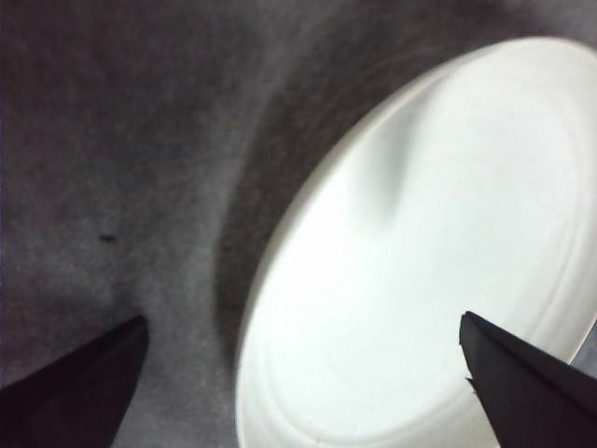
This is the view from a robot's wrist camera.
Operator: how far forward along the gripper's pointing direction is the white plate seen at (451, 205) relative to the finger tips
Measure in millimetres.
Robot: 56 mm
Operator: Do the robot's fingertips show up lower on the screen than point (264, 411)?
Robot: No
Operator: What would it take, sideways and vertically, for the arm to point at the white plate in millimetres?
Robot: Right: 57 mm; up: 19 mm
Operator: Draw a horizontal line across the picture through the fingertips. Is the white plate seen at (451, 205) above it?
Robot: Yes
